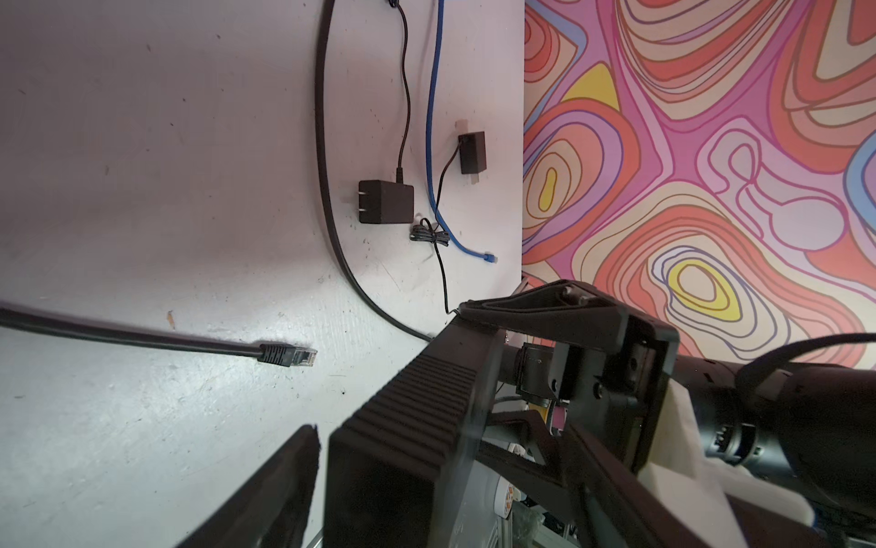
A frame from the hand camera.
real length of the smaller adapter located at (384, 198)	51 mm
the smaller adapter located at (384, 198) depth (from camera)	262 mm
